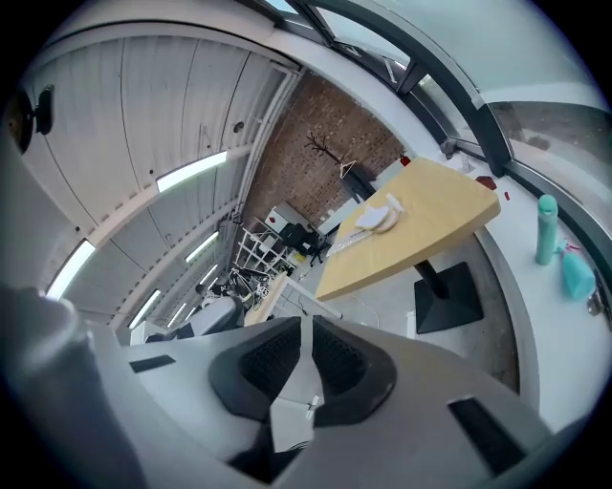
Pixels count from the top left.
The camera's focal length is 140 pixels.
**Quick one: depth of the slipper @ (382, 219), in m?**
Somewhere near 0.42m.

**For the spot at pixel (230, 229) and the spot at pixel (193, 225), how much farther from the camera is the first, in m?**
Depth difference is 1.83m.

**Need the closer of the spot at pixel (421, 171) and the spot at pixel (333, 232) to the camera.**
Should be the spot at pixel (421, 171).

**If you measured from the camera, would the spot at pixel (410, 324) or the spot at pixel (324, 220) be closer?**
It looks like the spot at pixel (410, 324) is nearer.

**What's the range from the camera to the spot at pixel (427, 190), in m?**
0.36m or so.

